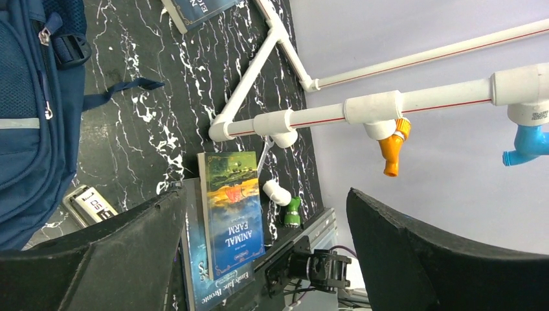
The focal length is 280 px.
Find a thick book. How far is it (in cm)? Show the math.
Pixel: (233, 223)
Edge pixels: (226, 152), (237, 266)
Apparent size = √((237 - 226)² + (266 - 152)²) = 115 px
Physical size ≈ 20.5 cm
Depth = focal length × physical size / apparent size = 280 × 20.5 / 115 = 49.9 cm
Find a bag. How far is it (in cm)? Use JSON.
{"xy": [44, 46], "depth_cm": 27.2}
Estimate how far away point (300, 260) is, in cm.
66.0
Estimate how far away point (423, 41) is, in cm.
68.8
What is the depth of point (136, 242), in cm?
9.2
